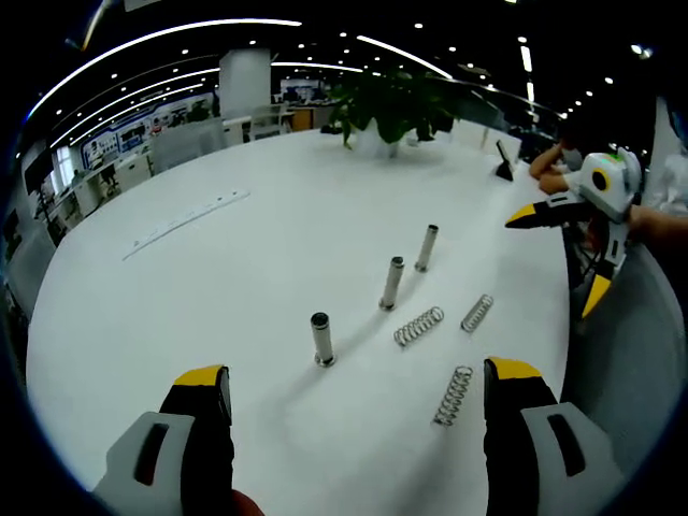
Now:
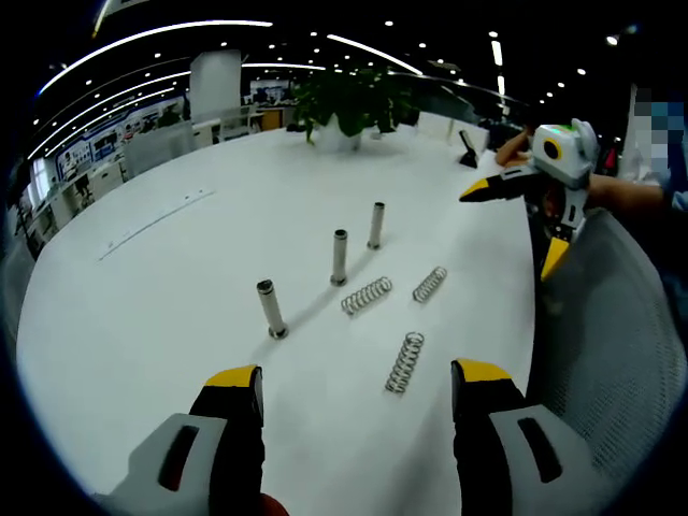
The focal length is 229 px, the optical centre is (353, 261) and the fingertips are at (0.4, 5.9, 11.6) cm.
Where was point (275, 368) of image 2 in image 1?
[322, 396]
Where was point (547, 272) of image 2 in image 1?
[589, 310]
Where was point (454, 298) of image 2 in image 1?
[498, 328]
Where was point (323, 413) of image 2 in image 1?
[371, 441]
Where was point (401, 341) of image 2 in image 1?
[450, 374]
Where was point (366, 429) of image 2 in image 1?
[413, 460]
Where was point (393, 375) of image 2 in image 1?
[442, 409]
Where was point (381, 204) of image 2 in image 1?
[434, 227]
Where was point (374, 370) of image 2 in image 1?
[423, 402]
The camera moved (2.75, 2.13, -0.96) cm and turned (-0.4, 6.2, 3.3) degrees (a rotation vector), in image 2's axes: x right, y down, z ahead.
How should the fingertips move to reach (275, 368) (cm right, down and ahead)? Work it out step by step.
Match in image 1: (322, 396)
Lens distortion: too large to triangulate
Depth by eye: about 15.6 cm
Right of the camera: about -6.0 cm
Down from the camera: about 8.3 cm
Offset = (right, down, depth) - fingertips = (-6.0, 8.3, 15.6) - (0.4, 5.9, 11.6) = (-6.4, 2.4, 4.0) cm
Is that point where the fingertips would close? no
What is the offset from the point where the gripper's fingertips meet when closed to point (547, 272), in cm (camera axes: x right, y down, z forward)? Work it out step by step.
Match in image 1: (589, 310)
Lens distortion: too large to triangulate
Depth by eye: about 16.7 cm
Right of the camera: about 19.4 cm
Down from the camera: about 1.1 cm
Offset = (right, down, depth) - fingertips = (19.4, 1.1, 16.7) - (0.4, 5.9, 11.6) = (19.0, -4.8, 5.1) cm
Is that point where the fingertips would close? no
